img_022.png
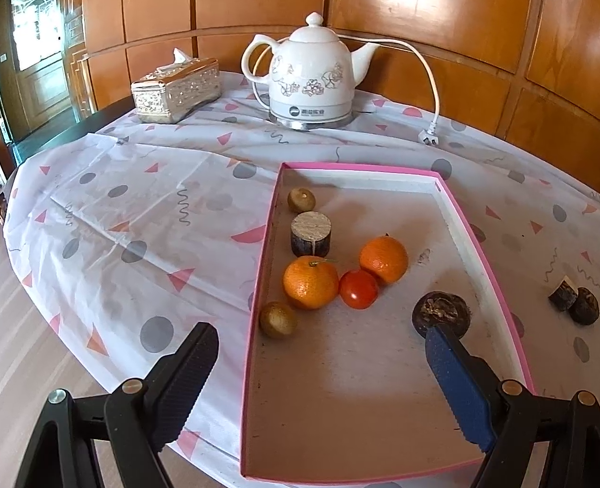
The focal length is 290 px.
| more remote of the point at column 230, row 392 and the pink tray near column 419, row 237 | The pink tray near column 419, row 237 |
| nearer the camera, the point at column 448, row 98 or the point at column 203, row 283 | The point at column 203, row 283 |
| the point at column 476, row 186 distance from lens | 0.35 meters |
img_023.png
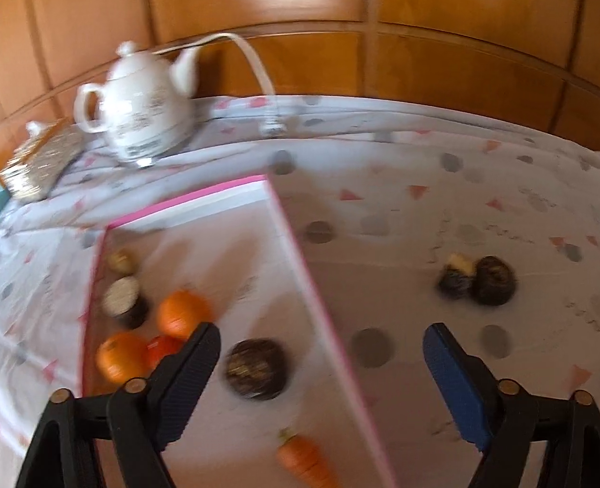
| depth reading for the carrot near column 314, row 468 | 0.13 meters |
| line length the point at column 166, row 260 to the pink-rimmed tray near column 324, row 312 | 0.17 meters |
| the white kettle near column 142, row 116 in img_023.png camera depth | 0.35 meters |
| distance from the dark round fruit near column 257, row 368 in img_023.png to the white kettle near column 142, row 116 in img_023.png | 0.38 meters |
